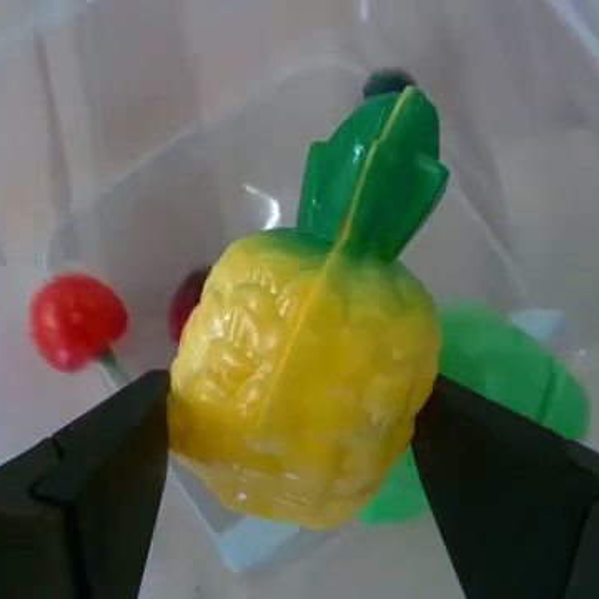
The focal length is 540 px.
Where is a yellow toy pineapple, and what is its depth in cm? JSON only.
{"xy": [306, 363], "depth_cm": 8.1}
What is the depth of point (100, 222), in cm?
16.3
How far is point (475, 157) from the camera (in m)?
0.168
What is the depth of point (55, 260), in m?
0.161
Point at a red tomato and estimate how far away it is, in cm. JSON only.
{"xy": [77, 308], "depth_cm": 14.7}
